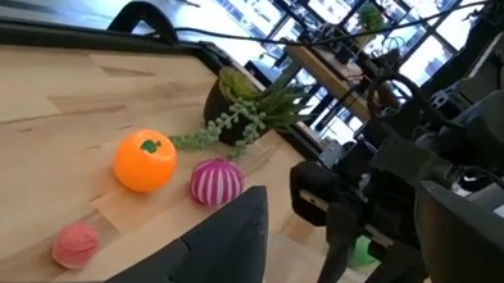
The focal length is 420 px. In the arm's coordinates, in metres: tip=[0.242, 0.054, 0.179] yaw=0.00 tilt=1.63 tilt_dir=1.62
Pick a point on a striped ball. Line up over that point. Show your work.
Striped ball: pixel (216, 183)
Spot straight below the gripper: below the picture
Error right in the picture ≈ 0.005 m
Error up in the picture ≈ 0.280 m
Picture right, in the arm's axes = (cos(yaw), sin(yaw)) = (cos(0.00), sin(0.00)) = (1.000, 0.000)
Picture up, in the arm's axes = (-sin(yaw), cos(yaw)) = (0.000, 1.000)
Move = error right × picture right + error up × picture up = 0.005 × (1.000, 0.000) + 0.280 × (0.000, 1.000) = (0.005, 0.280) m
Target = tip + move = (0.242, 0.054) + (0.005, 0.280) = (0.247, 0.334) m
Distance to move = √(0.005² + 0.280²) = 0.280 m
Lined up already (within 0.02 m)? 0.280 ≥ 0.02, so no
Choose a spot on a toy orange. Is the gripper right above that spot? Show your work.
Toy orange: pixel (145, 163)
Spot straight below the gripper: below the picture
Error right in the picture ≈ -0.057 m
Error up in the picture ≈ 0.228 m
Picture right, in the arm's axes = (cos(yaw), sin(yaw)) = (cos(0.00), sin(0.00)) = (1.000, 0.000)
Picture up, in the arm's axes = (-sin(yaw), cos(yaw)) = (0.000, 1.000)
Move = error right × picture right + error up × picture up = -0.057 × (1.000, 0.000) + 0.228 × (0.000, 1.000) = (-0.057, 0.228) m
Target = tip + move = (0.242, 0.054) + (-0.057, 0.228) = (0.185, 0.282) m
Distance to move = √((-0.057)² + 0.228²) = 0.235 m
Lined up (within 0.02 m)? 0.235 ≥ 0.02, so no
